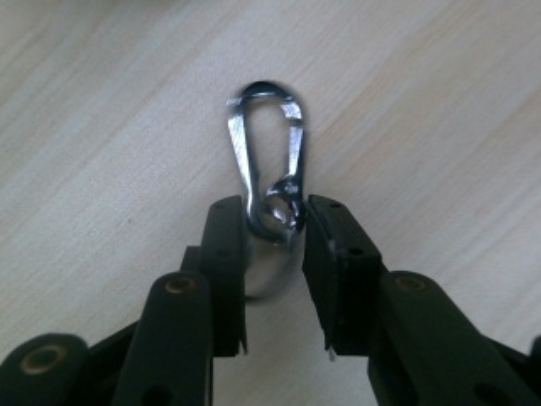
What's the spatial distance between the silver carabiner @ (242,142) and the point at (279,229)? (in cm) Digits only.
3.0
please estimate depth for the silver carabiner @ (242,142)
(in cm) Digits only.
11.5
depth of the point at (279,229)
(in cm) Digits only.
11.6
